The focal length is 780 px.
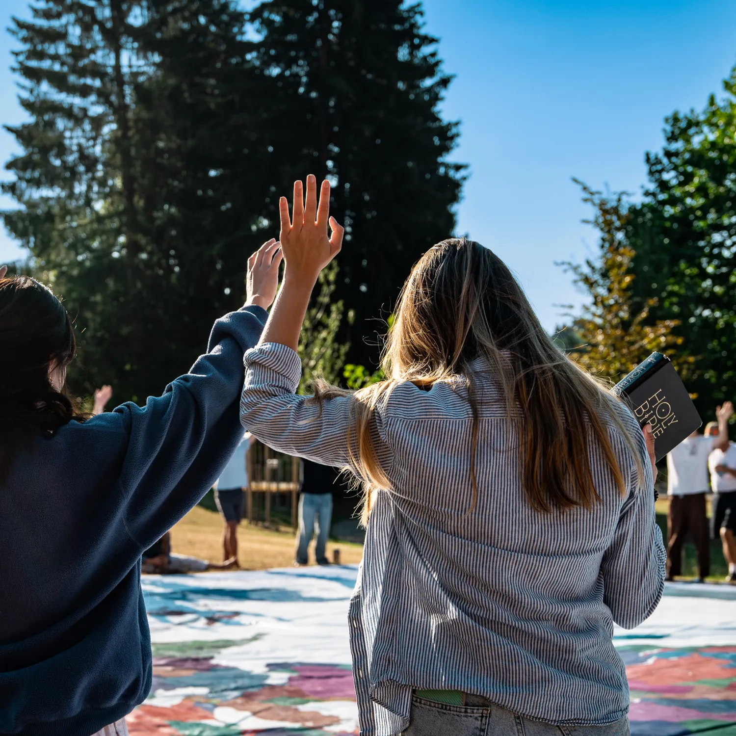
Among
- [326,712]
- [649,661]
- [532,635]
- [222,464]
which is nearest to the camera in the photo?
[532,635]

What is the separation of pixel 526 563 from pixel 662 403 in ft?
2.28

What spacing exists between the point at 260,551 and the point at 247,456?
158 inches

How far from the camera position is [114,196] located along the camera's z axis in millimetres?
24188

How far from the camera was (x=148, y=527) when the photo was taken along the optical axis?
1.64 metres

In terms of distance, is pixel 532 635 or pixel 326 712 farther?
pixel 326 712

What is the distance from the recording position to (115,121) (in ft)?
79.3

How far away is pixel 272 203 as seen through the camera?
2177cm

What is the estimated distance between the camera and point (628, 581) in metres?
1.54

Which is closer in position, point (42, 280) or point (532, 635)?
point (532, 635)

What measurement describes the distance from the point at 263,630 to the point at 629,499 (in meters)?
4.16

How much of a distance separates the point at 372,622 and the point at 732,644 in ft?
13.5

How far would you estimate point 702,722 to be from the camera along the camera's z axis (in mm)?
3367

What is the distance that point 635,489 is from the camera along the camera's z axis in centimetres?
149

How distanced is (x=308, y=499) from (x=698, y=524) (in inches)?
182

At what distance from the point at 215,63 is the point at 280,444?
80.3 feet

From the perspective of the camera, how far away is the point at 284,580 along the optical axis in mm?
7113

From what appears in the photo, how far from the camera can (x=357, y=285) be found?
2186 centimetres

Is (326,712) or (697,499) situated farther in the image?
(697,499)

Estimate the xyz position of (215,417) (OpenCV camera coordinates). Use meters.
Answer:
(-0.33, 0.11, 1.68)

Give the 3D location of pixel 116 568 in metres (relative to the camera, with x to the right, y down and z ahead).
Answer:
(-0.51, 0.41, 1.57)

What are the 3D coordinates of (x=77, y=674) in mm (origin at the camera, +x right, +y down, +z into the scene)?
(-551, 581, 1471)

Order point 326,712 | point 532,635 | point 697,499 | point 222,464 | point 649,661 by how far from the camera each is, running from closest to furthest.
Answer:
point 532,635 < point 222,464 < point 326,712 < point 649,661 < point 697,499
